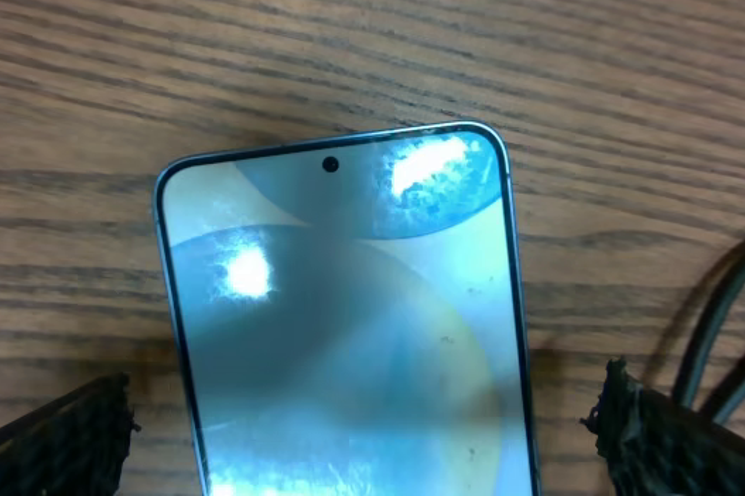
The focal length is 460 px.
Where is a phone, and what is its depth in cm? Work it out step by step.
Location: (338, 236)
Opposite edges: (178, 339), (522, 305)
Size in the image = sqrt((522 - 178)^2 + (339 - 305)^2) = 346 px
Actual size: about 7.5 cm
Distance = focal length * actual size / size in the image = 460 * 7.5 / 346 = 10.0 cm
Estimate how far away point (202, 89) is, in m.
0.102
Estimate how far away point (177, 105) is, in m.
0.101
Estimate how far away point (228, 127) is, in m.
0.103
